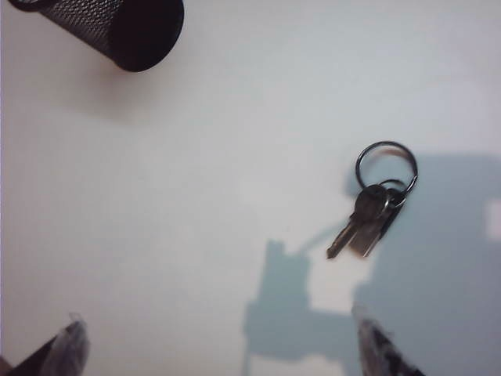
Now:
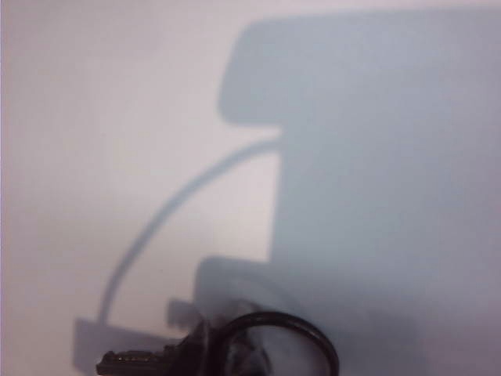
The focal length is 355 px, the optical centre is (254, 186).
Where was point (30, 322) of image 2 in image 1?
[230, 203]
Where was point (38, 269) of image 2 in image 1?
[240, 175]
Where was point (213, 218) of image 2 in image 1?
[341, 144]
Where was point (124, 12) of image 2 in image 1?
[304, 53]
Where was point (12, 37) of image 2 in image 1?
[240, 64]
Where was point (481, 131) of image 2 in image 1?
[473, 101]
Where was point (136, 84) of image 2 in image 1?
[306, 84]
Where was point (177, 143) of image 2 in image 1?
[325, 110]
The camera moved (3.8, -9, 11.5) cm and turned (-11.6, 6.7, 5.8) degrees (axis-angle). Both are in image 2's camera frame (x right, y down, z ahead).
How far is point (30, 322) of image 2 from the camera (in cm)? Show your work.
Match in image 1: (230, 203)
Lens distortion: small
With the camera's turn undone = (230, 203) rotated by (11.6, -6.7, -5.8) degrees = (185, 135)
Shift in y = 135 − 322 = -187 px
Pixels from centre = 135 − 186 = -51 px
Depth = (focal length × move down − pixels from centre × move ahead) ÷ shift = (355 × (-9) − (-51) × 11.5) ÷ (-187) = (-3195 − (-586.5)) ÷ (-187) = -2608.5 ÷ (-187) = 13.9 cm
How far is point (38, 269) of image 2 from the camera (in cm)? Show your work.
Match in image 1: (240, 175)
Lens distortion: small
With the camera's turn undone = (240, 175) rotated by (11.6, -6.7, -5.8) degrees = (192, 105)
Shift in y = 105 − 269 = -164 px
Pixels from centre = 105 − 186 = -81 px
Depth = (focal length × move down − pixels from centre × move ahead) ÷ shift = (355 × (-9) − (-81) × 11.5) ÷ (-164) = (-3195 − (-931.5)) ÷ (-164) = -2263.5 ÷ (-164) = 13.8 cm
